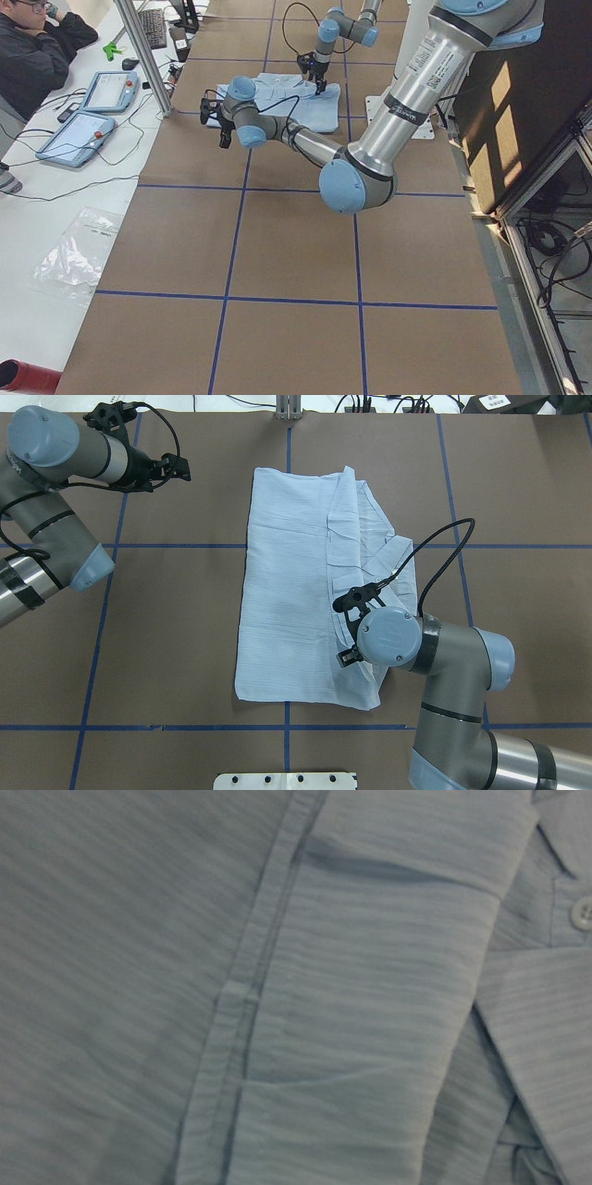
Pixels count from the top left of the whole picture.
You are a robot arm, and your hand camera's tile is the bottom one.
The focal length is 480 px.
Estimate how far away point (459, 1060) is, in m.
0.163
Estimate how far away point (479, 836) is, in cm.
16.3
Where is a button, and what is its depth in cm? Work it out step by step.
Position in the image: (587, 912)
Edge pixels: (587, 896), (587, 931)
Apparent span = 931 - 896 = 35 px
Physical span ~ 1.3 cm
Depth = focal length * physical span / apparent span = 480 * 1.3 / 35 = 17.8 cm
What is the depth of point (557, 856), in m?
0.177
